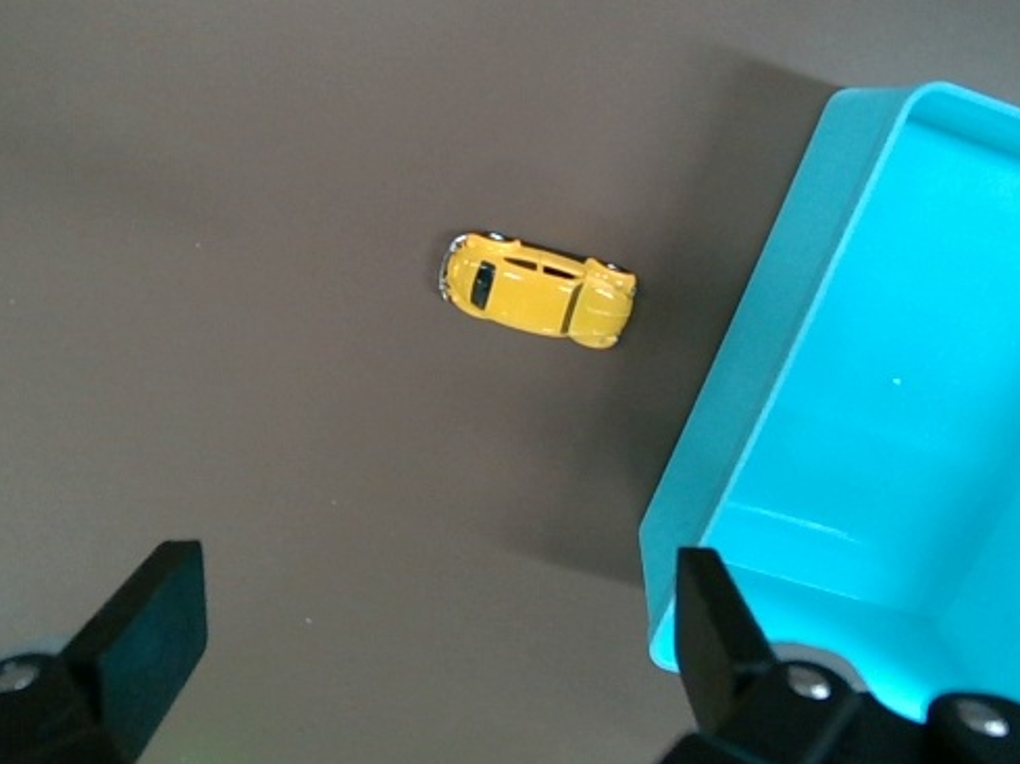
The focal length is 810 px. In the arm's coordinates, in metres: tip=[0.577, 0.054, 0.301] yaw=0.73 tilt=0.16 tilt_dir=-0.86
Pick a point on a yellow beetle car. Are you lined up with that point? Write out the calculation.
Yellow beetle car: at (502, 279)
Going straight down, the gripper lands at: (476, 236)
Error right in the picture ≈ 0.015 m
Error up in the picture ≈ -0.020 m
Picture right, in the arm's axes = (cos(yaw), sin(yaw)) = (cos(0.73), sin(0.73)) = (0.745, 0.667)
Picture up, in the arm's axes = (-sin(yaw), cos(yaw)) = (-0.667, 0.745)
Move = error right · picture right + error up · picture up = 0.015 · (0.745, 0.667) + (-0.020) · (-0.667, 0.745) = (0.025, -0.005) m
New position = tip + move = (0.577, 0.054) + (0.025, -0.005) = (0.602, 0.049) m
Length of the move = √(0.025² + (-0.005)²) = 0.025 m
Lined up (within 0.02 m)? 0.025 ≥ 0.02, so no
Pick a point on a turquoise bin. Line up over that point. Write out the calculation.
Turquoise bin: at (919, 454)
Going straight down, the gripper lands at: (476, 236)
Error right in the picture ≈ 0.271 m
Error up in the picture ≈ -0.144 m
Picture right, in the arm's axes = (cos(yaw), sin(yaw)) = (cos(0.73), sin(0.73)) = (0.745, 0.667)
Picture up, in the arm's axes = (-sin(yaw), cos(yaw)) = (-0.667, 0.745)
Move = error right · picture right + error up · picture up = 0.271 · (0.745, 0.667) + (-0.144) · (-0.667, 0.745) = (0.298, 0.073) m
New position = tip + move = (0.577, 0.054) + (0.298, 0.073) = (0.875, 0.127) m
Length of the move = √(0.298² + 0.073²) = 0.307 m
Lined up before the move (within 0.02 m)? 0.307 ≥ 0.02, so no
